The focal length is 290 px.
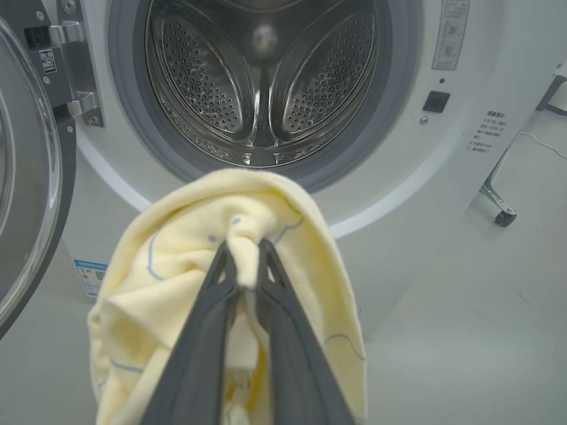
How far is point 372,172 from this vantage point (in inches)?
14.81

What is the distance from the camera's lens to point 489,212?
1.095m

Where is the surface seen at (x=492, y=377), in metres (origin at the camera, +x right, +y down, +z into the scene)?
(0.393, 0.312, 0.590)

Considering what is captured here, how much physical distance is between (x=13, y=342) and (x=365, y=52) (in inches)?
27.64

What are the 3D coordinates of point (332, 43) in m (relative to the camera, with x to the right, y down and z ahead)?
(0.050, -0.175, 0.304)

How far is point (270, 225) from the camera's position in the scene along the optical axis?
0.108m

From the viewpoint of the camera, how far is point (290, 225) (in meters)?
0.111

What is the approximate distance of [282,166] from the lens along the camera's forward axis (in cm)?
39.3

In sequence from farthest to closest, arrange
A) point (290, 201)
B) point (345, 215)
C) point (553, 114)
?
point (553, 114), point (345, 215), point (290, 201)

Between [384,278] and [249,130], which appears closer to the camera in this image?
[249,130]

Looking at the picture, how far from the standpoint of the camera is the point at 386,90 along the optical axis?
31.2 cm

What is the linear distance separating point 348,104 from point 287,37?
0.099 meters

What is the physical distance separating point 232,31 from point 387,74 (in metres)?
0.167

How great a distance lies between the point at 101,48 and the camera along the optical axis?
10.65 inches

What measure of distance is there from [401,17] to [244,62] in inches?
6.32

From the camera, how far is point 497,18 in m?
0.267

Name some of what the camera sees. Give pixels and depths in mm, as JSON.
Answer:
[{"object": "garment", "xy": [199, 247], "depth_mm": 107}]

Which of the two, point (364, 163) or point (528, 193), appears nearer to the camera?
point (364, 163)
